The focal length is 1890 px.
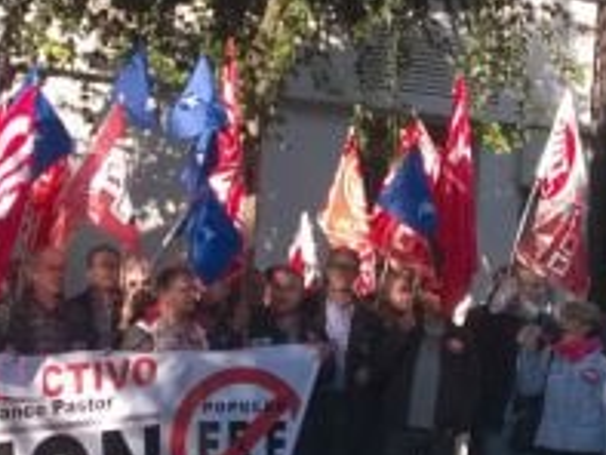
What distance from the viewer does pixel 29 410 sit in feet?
31.2

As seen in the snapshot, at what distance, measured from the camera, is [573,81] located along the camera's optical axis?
48.3 feet

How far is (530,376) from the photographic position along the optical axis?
1029 cm

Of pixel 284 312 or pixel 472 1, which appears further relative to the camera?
pixel 472 1

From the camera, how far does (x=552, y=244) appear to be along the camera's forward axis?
11314mm

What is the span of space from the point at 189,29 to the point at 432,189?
1.94m

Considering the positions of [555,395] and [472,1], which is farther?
[472,1]

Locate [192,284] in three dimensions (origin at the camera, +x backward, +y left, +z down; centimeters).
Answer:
(-1010, 59, 30)

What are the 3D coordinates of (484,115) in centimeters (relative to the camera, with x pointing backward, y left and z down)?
(-1563, -148, -92)

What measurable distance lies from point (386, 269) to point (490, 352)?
32.1 inches

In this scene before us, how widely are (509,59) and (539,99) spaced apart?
3.82 meters

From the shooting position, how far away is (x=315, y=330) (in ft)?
33.9

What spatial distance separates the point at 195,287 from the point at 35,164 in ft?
3.56

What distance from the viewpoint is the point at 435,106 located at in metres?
16.2

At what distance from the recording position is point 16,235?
32.7 feet

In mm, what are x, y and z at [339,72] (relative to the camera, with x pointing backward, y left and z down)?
(-15624, -300, -1280)

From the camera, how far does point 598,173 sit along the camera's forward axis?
643 inches

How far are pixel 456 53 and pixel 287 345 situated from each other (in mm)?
3795

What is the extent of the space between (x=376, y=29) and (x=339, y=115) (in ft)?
12.8

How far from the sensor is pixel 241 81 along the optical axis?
11.5 metres

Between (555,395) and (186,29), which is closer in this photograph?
(555,395)
